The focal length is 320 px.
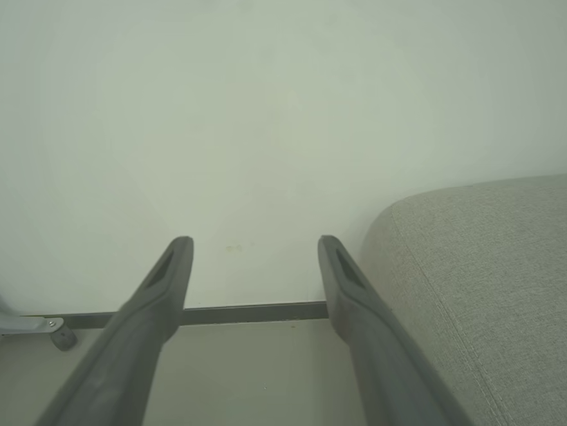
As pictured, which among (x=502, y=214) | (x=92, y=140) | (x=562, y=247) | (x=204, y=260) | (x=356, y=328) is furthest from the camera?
(x=204, y=260)

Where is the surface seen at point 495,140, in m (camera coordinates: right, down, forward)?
(0.323, -0.109, 0.497)

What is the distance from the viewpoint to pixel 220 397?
565mm

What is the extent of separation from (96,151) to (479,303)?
1.957 feet

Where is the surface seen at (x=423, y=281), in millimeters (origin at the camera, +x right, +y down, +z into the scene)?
(143, 70, 323)

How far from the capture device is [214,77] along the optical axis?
478 millimetres

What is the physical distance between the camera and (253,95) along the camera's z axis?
0.49m

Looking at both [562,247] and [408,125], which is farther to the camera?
[408,125]

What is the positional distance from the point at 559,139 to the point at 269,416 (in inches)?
25.33

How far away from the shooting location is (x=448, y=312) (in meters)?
0.28

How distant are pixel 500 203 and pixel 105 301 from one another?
79.3 cm

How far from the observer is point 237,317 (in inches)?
28.05

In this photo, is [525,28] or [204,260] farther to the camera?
[204,260]

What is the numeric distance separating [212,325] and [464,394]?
1.968 ft

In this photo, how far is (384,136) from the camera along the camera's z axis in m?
0.51

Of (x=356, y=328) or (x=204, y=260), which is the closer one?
(x=356, y=328)

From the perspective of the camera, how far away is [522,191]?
0.40 meters

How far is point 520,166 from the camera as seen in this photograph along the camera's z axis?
512mm

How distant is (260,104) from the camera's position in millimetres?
493

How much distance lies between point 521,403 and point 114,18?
0.62 meters

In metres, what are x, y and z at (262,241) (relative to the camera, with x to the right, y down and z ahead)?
(-0.040, 0.055, 0.613)

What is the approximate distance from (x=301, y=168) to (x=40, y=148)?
468 millimetres

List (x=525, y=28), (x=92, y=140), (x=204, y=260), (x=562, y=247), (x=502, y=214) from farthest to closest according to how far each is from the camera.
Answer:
1. (x=204, y=260)
2. (x=92, y=140)
3. (x=525, y=28)
4. (x=502, y=214)
5. (x=562, y=247)
